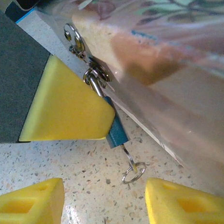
axial distance tip to the small blue-bodied padlock @ (116,133) - 0.01 m
